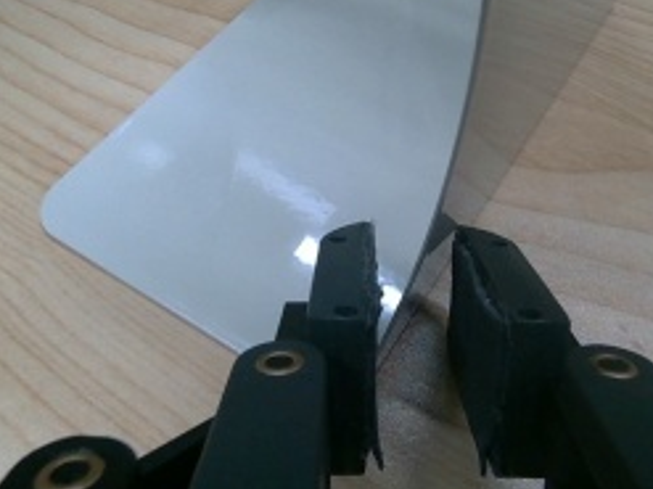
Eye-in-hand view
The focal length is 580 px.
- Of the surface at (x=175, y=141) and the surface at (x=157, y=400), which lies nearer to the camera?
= surface at (x=157, y=400)
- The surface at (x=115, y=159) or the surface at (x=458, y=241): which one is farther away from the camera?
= surface at (x=115, y=159)
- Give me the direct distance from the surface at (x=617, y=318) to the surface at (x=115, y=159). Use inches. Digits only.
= 4.6
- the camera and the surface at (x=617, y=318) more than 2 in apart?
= yes
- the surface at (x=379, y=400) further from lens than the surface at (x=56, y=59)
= no
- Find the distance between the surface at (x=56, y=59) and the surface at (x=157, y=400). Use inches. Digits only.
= 4.1
